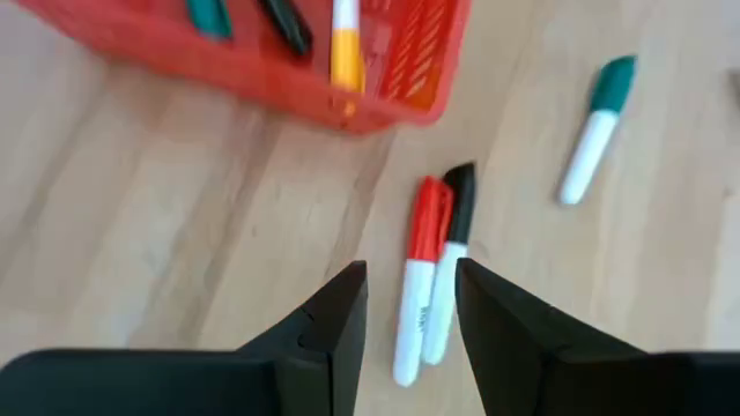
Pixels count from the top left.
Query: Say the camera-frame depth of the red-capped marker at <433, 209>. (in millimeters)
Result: Roughly 160 mm from the viewpoint.
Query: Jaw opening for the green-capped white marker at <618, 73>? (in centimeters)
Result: About 1.4 cm across.
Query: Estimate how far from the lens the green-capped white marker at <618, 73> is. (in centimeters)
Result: Somewhere near 19.1 cm.
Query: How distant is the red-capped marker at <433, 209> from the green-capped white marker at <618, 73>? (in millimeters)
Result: About 127 mm.
